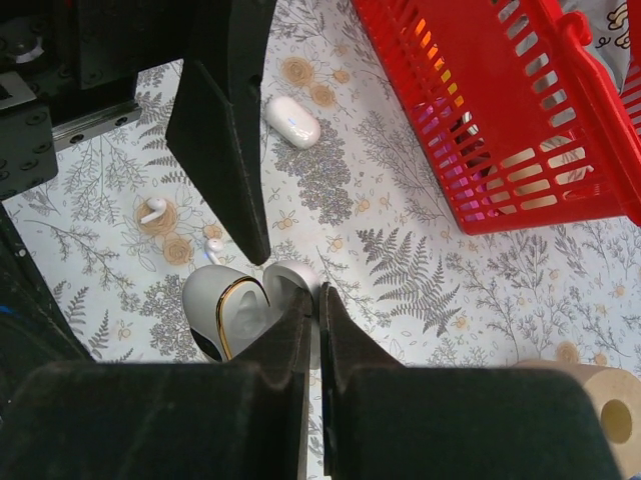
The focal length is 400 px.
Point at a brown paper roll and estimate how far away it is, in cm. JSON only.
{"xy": [613, 389], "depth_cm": 38.3}
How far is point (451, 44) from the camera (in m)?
0.375
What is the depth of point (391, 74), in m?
0.490
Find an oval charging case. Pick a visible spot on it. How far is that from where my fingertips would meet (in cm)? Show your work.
Where the fingertips would meet: pixel (317, 295), depth ≈ 14.9 cm
Oval charging case: pixel (230, 310), depth ≈ 13.7 cm
Forward = object depth − fingertip depth = 13.7 − 14.9 = -1.2 cm
Right of the fingertips ≈ -3.0 cm
Down from the fingertips ≈ 0.4 cm
Straight-line distance = √(forward² + right² + down²) = √((-1.2)² + (-3.0)² + 0.4²) = 3.3 cm
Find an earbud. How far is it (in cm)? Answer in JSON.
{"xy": [156, 204], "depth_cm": 38.8}
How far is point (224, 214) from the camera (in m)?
0.183
